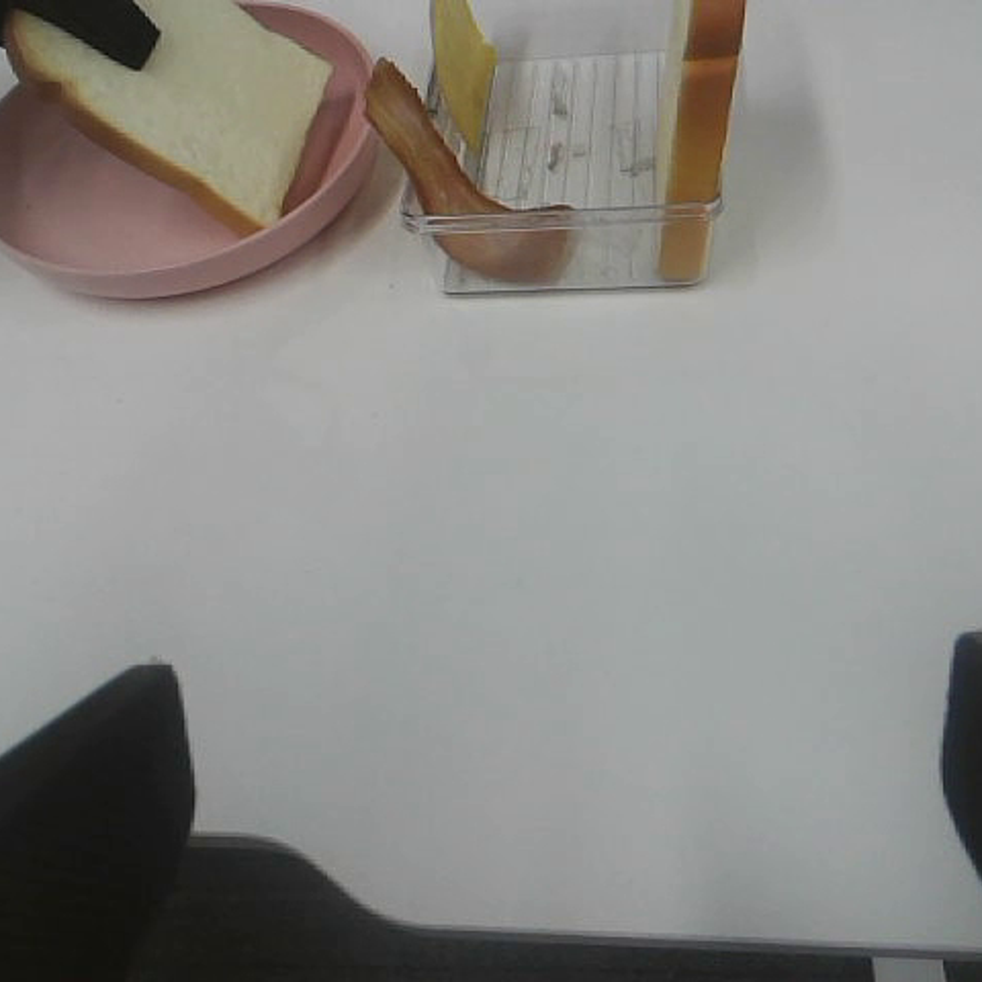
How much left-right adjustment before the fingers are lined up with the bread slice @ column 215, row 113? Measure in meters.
left 0.146 meters
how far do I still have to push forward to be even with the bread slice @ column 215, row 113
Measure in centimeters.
40.0 centimeters
